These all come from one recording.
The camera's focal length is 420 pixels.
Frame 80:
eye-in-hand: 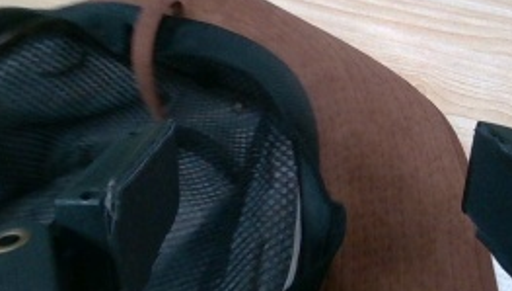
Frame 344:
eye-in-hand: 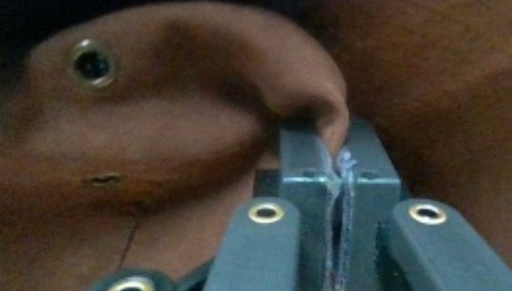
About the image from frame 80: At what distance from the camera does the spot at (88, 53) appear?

It's roughly 18.8 centimetres from the lens.

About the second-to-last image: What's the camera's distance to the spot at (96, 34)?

I'd estimate 18.4 centimetres.

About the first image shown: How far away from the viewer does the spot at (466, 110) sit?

Its depth is about 22.6 centimetres.

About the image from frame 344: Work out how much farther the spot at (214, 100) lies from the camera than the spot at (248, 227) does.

Something like 4.4 centimetres.

